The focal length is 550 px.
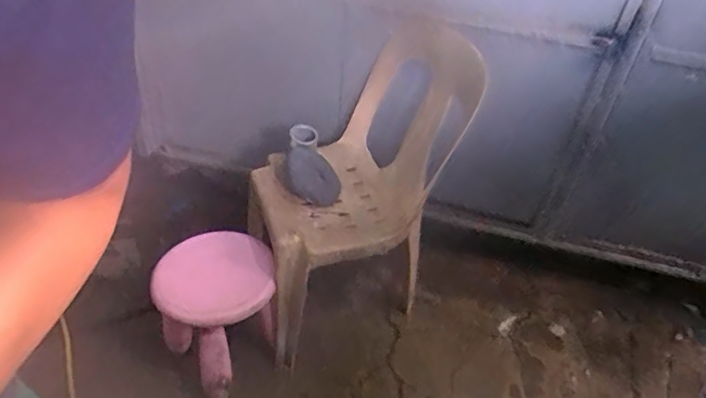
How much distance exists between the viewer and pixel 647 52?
140.8 cm

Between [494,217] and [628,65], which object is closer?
[628,65]

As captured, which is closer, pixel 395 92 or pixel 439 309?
pixel 395 92

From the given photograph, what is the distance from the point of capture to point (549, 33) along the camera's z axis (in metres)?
1.17

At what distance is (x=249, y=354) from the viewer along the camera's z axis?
4.969 feet

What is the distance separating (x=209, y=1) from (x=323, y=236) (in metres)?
0.70

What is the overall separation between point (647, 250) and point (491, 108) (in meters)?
0.70

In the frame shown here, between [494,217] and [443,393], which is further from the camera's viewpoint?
[494,217]

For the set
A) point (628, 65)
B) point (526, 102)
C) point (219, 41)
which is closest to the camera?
point (628, 65)

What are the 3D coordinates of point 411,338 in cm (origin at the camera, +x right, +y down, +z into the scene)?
(16.7, 39.6, 155.7)

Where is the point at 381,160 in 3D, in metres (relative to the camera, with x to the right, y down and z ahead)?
(0.074, -0.100, 1.436)

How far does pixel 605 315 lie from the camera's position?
1687 millimetres

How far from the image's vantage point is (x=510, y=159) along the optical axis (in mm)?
1478

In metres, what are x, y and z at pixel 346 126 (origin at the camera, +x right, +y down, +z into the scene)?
(-0.018, -0.194, 1.465)

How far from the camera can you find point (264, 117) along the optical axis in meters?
1.55

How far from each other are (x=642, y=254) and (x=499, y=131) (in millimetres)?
642

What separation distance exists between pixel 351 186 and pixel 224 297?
1.437 feet

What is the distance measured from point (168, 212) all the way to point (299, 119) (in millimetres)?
552

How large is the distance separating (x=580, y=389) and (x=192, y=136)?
1.33m

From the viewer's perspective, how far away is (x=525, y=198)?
1.53 metres

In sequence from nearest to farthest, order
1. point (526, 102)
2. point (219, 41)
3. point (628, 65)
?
point (628, 65)
point (526, 102)
point (219, 41)

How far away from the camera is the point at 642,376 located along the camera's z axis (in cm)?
153.1

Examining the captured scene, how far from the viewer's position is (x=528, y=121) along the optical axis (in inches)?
54.24
